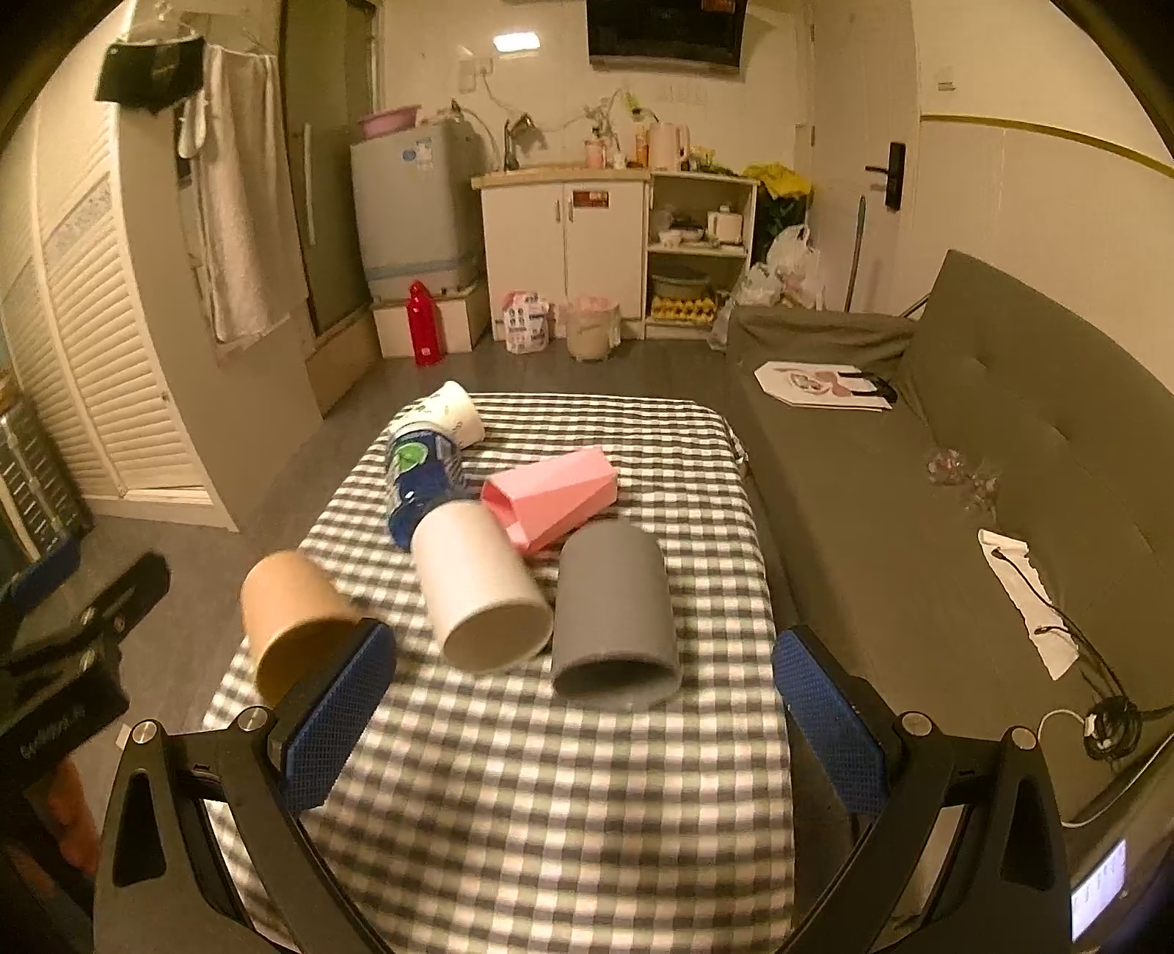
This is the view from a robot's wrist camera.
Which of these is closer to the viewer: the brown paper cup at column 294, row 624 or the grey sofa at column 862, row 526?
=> the brown paper cup
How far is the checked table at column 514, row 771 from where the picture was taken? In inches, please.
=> 8.5 in
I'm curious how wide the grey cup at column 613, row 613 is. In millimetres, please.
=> 65 mm
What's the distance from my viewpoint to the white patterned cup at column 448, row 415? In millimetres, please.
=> 412 mm
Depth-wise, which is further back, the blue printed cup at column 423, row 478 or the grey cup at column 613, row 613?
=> the blue printed cup
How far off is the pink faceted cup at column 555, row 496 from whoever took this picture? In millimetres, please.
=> 326 mm
